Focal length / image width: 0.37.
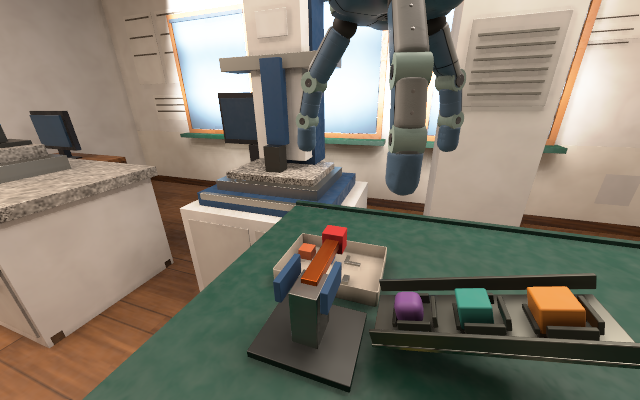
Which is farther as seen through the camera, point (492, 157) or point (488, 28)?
point (492, 157)

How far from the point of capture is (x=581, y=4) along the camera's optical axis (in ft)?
3.35

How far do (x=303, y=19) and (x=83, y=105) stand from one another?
150.83 inches

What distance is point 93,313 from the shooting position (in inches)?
64.51

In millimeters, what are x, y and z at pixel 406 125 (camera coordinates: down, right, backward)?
(-37, 43, -126)

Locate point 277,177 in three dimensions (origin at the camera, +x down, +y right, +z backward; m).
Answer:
(-0.125, -0.236, -1.408)

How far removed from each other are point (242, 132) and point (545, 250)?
199.4 centimetres

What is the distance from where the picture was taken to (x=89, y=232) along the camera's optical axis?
156.7 centimetres

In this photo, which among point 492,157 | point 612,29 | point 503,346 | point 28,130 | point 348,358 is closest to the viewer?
point 503,346

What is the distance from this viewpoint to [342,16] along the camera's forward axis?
0.18m

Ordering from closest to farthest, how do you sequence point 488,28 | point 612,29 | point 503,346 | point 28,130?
1. point 503,346
2. point 488,28
3. point 612,29
4. point 28,130

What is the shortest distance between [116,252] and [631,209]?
173.34 inches

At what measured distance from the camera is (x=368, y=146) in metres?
3.00

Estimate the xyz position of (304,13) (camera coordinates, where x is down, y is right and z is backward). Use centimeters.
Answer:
(-95.2, -7.9, -129.2)

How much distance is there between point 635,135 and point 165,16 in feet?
17.01

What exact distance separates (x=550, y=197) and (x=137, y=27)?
5443 millimetres

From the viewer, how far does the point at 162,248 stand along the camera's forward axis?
2.06 meters

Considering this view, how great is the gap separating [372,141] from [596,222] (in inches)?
92.90

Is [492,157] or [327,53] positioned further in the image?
[492,157]

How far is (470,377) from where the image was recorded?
19.15 inches

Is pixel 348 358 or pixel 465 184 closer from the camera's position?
pixel 348 358

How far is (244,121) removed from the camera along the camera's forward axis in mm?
2034

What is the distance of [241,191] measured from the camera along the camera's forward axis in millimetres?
1465
